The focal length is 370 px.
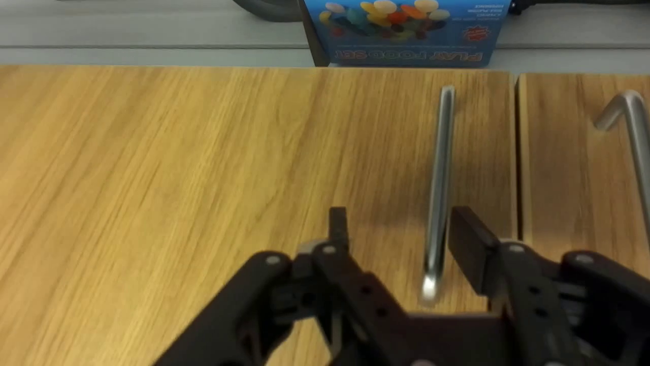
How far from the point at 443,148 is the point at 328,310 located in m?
0.097

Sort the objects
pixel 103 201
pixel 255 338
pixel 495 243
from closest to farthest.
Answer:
1. pixel 255 338
2. pixel 495 243
3. pixel 103 201

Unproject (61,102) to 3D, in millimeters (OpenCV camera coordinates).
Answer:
(-195, -59, 275)

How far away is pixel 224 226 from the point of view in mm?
203

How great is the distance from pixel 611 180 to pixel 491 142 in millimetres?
55

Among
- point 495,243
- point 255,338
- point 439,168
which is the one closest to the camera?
point 255,338

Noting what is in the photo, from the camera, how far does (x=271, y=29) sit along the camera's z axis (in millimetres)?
790

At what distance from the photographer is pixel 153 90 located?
0.264 meters

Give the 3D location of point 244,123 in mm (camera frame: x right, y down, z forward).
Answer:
(-52, -38, 236)

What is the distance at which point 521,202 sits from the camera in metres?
0.182

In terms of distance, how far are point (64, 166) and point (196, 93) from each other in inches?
3.82

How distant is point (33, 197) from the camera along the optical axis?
0.773 ft

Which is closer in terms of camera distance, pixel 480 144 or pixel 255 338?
pixel 255 338

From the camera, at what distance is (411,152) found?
206 mm

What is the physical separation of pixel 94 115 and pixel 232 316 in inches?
9.25

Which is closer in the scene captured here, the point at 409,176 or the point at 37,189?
the point at 409,176

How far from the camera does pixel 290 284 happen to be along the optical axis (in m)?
0.115

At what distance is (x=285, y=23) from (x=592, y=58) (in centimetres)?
57.0

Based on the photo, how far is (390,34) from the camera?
22.75 inches

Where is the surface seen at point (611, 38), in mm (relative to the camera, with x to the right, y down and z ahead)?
(473, -239, 618)

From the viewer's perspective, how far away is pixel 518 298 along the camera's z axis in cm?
9.3

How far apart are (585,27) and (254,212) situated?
0.703 metres
